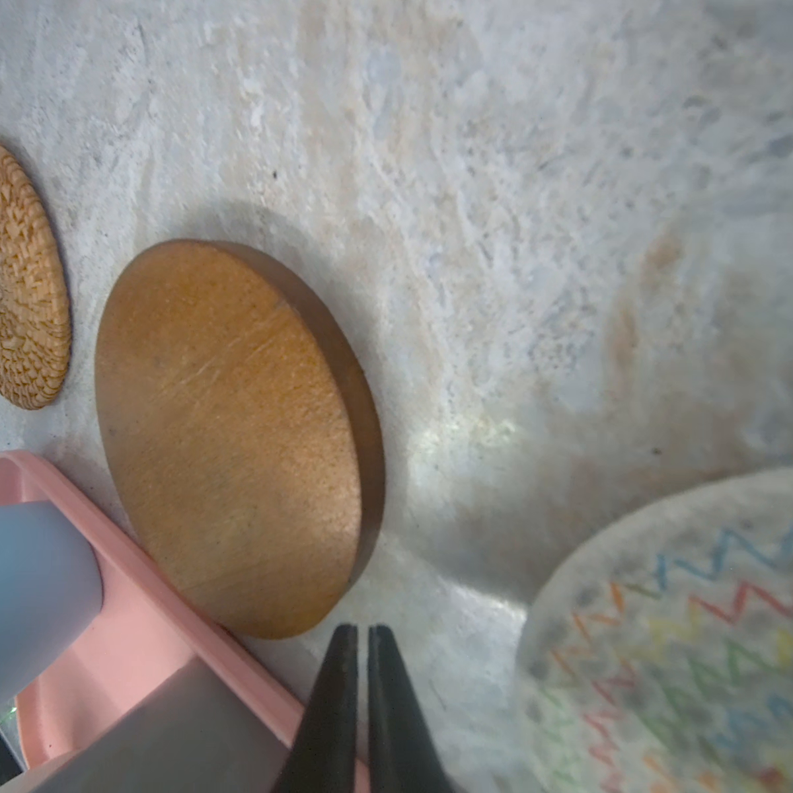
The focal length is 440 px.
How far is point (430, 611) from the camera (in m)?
0.108
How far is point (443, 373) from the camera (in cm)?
9.3
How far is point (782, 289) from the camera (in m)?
0.063
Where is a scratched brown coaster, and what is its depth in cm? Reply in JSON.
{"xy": [234, 403], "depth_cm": 11.4}
